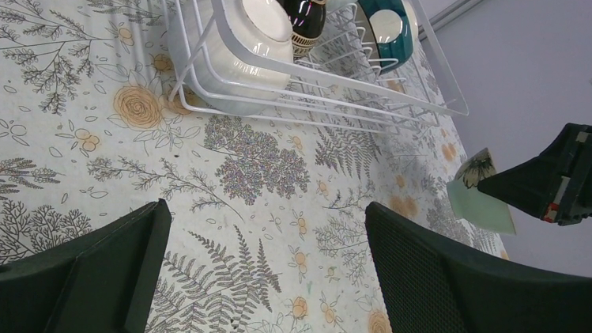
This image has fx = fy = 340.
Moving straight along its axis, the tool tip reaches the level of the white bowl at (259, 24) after seventeen centimetres.
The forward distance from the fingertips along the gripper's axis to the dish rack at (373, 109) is twenty centimetres.
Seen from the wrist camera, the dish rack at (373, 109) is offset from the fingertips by twelve centimetres right.
